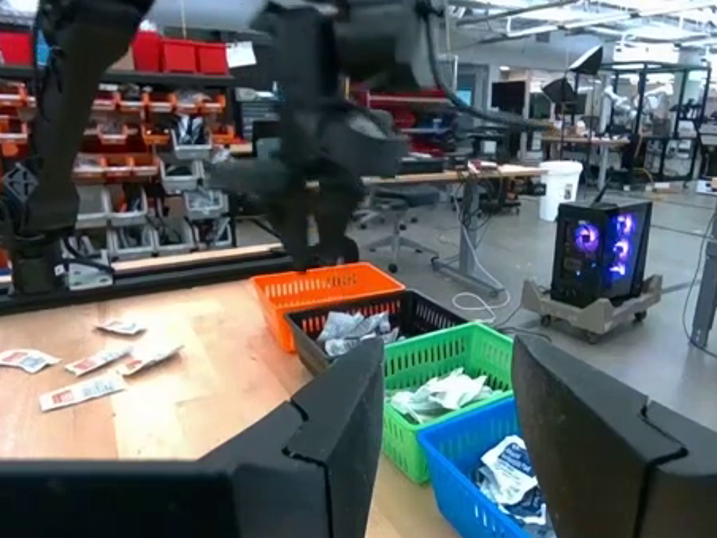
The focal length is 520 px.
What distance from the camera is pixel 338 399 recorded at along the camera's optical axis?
7.5 cm

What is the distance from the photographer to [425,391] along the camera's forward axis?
0.41 meters

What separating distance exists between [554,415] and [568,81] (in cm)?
515.4

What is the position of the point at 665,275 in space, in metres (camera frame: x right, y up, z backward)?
(1.844, -0.038, -2.939)

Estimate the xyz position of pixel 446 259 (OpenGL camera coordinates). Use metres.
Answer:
(0.558, 0.060, -3.192)

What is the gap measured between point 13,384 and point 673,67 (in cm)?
545.4

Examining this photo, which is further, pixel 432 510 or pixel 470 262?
pixel 470 262

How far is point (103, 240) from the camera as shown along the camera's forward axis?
215.5 centimetres

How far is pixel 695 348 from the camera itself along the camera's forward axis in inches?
84.61

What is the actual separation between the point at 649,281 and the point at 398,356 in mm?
2497

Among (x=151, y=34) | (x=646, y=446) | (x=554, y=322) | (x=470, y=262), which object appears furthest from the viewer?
(x=470, y=262)

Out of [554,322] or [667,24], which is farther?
[667,24]

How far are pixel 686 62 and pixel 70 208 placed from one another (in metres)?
5.50

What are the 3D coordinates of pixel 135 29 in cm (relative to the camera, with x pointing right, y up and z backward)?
(-22.9, 24.8, -54.7)

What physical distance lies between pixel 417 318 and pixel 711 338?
7.554ft

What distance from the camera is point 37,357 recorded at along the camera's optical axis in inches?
21.36

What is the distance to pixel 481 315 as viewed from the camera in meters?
2.50

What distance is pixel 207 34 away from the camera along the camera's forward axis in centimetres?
431.3

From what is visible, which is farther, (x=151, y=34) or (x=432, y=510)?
(x=151, y=34)

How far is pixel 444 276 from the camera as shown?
301.5cm

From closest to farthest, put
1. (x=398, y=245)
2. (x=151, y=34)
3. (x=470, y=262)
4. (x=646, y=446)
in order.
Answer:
(x=646, y=446) → (x=151, y=34) → (x=470, y=262) → (x=398, y=245)

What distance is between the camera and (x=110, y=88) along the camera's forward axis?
1.96 meters

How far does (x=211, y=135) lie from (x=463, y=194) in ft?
4.73
